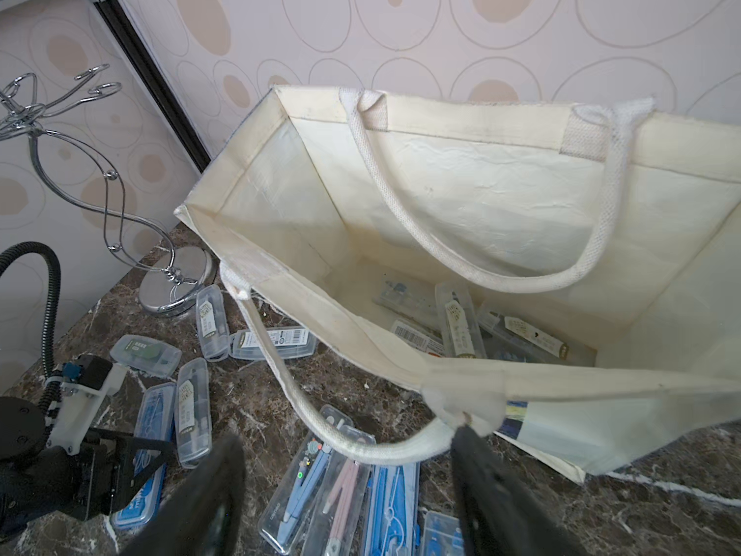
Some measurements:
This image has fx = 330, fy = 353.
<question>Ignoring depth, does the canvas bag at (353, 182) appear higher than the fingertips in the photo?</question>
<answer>Yes.</answer>
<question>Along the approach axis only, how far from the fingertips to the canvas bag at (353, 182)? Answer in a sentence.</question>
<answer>The along-axis distance from the fingertips to the canvas bag at (353, 182) works out to 11.5 in.</answer>
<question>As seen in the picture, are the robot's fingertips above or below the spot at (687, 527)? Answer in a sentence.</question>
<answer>The robot's fingertips appear above the spot at (687, 527) in the picture.</answer>
